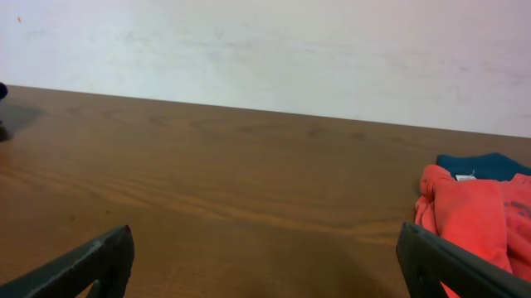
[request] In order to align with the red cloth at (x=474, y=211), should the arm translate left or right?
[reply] Right.
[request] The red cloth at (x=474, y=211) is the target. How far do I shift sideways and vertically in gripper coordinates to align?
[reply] Right: 0.219 m and down: 0.104 m.
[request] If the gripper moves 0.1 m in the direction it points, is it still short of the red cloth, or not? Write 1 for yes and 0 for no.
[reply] 1
